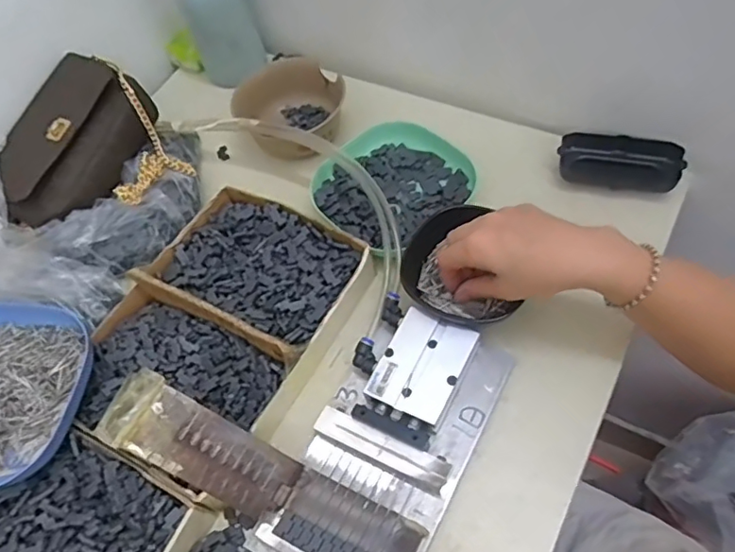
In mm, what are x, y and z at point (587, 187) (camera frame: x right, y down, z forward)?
(210, -83, 526)

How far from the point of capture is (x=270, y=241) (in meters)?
0.505

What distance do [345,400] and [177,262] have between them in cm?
19.4

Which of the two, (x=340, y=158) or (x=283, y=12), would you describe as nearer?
(x=340, y=158)

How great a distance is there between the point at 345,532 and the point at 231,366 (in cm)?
15.8

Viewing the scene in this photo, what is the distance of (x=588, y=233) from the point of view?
1.241ft

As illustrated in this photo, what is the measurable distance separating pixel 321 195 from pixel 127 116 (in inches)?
7.98

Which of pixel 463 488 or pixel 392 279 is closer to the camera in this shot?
pixel 463 488

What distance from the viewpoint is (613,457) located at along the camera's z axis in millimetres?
1043

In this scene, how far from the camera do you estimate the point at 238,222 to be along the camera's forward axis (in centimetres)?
52.2

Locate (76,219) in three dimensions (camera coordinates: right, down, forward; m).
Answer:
(-0.259, -0.048, 0.520)

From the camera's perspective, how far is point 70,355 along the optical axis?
444 mm

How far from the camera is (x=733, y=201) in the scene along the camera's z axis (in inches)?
20.33

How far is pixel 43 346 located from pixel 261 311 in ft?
0.553

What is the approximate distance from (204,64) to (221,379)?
15.73 inches

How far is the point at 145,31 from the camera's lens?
0.667m

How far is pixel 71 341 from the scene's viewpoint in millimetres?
450

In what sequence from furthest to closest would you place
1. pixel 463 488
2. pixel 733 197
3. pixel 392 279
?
pixel 733 197, pixel 392 279, pixel 463 488

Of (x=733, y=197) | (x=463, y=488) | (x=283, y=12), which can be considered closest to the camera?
(x=463, y=488)

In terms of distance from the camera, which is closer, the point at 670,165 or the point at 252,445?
the point at 252,445

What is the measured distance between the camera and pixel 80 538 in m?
0.378

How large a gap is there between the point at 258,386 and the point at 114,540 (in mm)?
142

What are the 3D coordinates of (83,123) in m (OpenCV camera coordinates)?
(-0.264, -0.140, 0.551)
